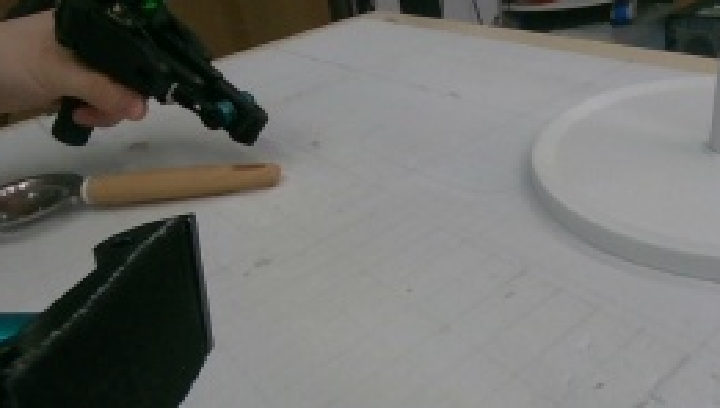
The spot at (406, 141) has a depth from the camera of 16.1 in.
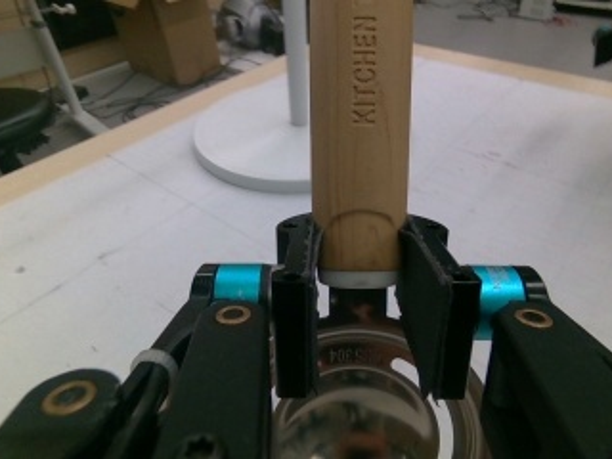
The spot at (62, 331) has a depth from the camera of 9.6 in.
